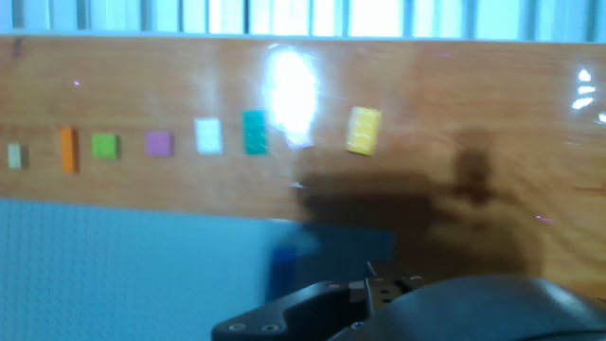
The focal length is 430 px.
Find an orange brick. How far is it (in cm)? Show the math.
Pixel: (68, 132)
Edge pixels: (68, 128), (70, 172)
Apparent size = √((70 − 68)² + (172 − 128)²) = 44 px
Physical size ≈ 3.1 cm
Depth = focal length × physical size ÷ apparent size = 430 × 3.1 ÷ 44 = 30.3 cm
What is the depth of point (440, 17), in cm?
30.8
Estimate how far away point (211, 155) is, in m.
0.312
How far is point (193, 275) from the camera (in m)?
0.318
